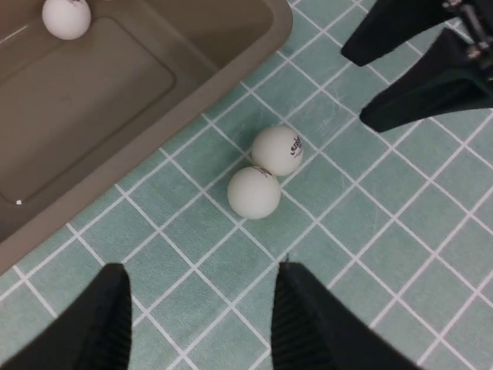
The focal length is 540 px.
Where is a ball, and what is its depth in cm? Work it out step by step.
Location: (254, 191)
Opposite edges: (245, 218), (262, 168)
Span in pixels = sqrt((262 - 245)**2 + (218 - 168)**2) = 53 px
Physical span ~ 3.8 cm
Depth = focal length * physical span / span in pixels = 540 * 3.8 / 53 = 38.7 cm
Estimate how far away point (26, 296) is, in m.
0.382
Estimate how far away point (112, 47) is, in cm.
46.6
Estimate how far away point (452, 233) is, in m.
0.418
